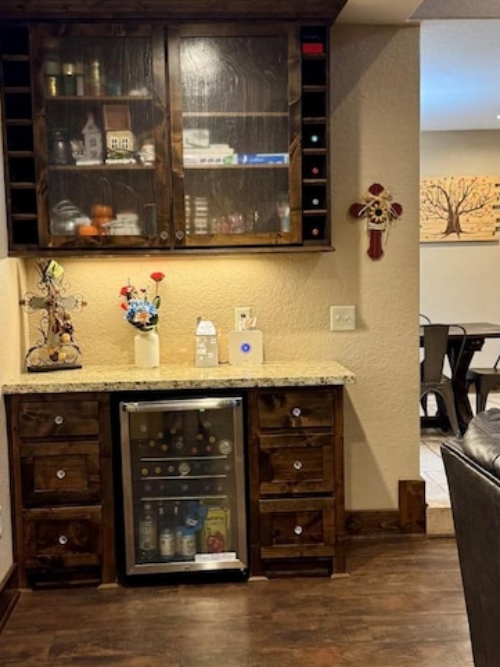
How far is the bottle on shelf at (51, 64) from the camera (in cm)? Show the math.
Edges: (50, 39), (53, 97)
Real size ≈ 25.4 cm
Size in pixels = √((53 - 50)² + (97 - 39)²) = 58 px
Focal length ≈ 730 px
Depth = focal length · real size / size in pixels = 730 · 25.4 / 58 = 319.7 cm
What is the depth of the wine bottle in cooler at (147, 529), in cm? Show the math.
Edges: (147, 503), (147, 562)
Real size ≈ 26.2 cm
Size in pixels = 562 - 503 = 59 px
Depth = focal length · real size / size in pixels = 730 · 26.2 / 59 = 324.2 cm
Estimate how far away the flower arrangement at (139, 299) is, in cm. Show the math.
Edges: (152, 272), (152, 330)
Real size ≈ 26.7 cm
Size in pixels = 330 - 272 = 58 px
Depth = focal length · real size / size in pixels = 730 · 26.7 / 58 = 336.1 cm
